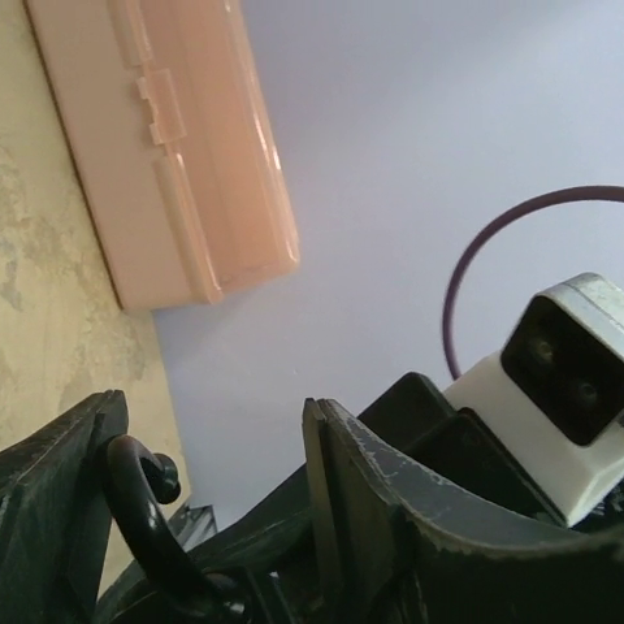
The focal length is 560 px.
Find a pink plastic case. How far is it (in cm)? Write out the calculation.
Position in the image: (148, 61)
Edges: (75, 163), (267, 114)
Apparent span = sqrt((267 - 75)^2 + (163 - 114)^2) = 198 px
Real span: about 21.2 cm
Distance from the camera = focal length * real span / apparent span = 560 * 21.2 / 198 = 60.0 cm
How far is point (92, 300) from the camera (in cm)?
57.6
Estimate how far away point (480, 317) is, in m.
0.761
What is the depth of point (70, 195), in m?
0.585
